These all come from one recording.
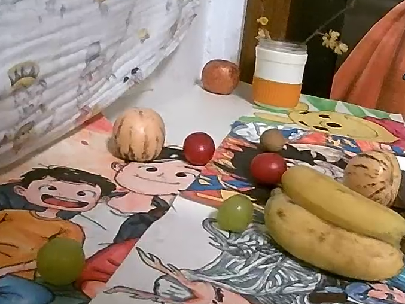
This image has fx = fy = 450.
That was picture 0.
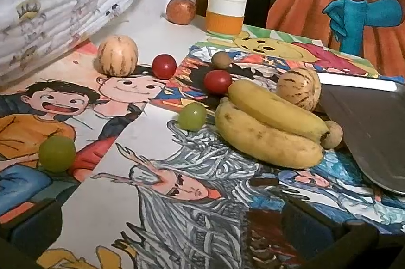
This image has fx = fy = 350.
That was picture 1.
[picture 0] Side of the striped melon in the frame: left.
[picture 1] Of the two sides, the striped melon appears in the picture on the left.
